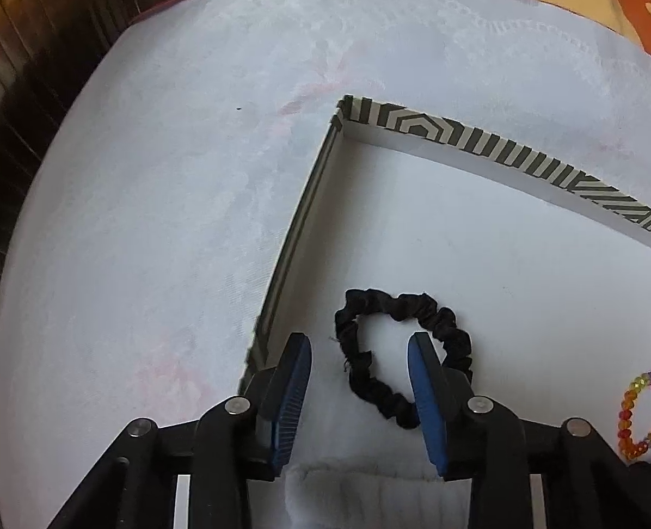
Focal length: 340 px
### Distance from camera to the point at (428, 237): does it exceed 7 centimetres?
yes

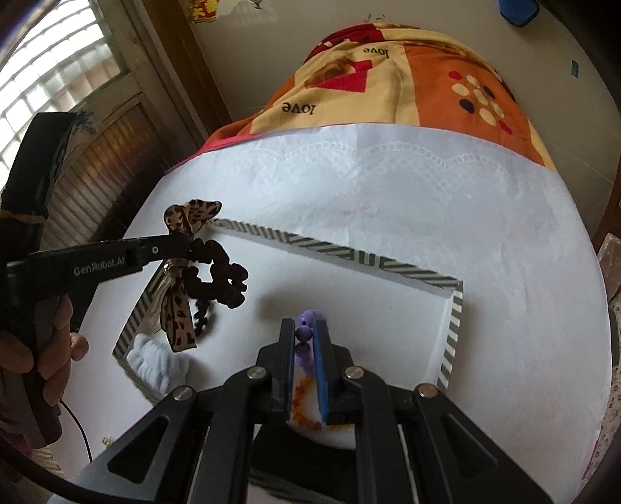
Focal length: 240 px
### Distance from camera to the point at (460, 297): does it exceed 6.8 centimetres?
yes

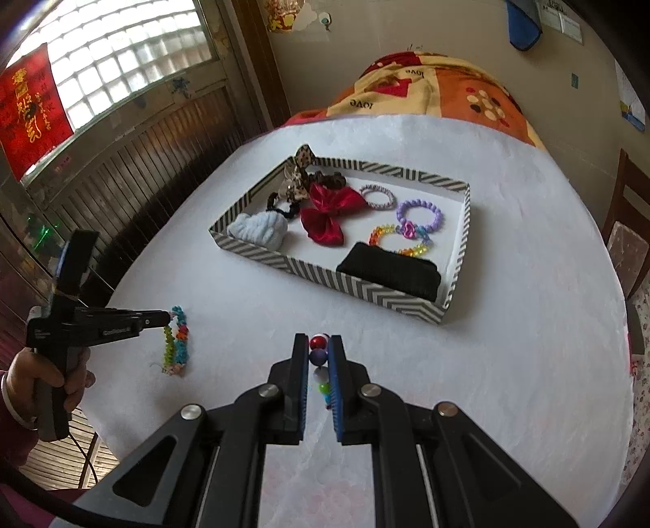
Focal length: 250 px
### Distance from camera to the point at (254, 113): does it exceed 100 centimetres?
no

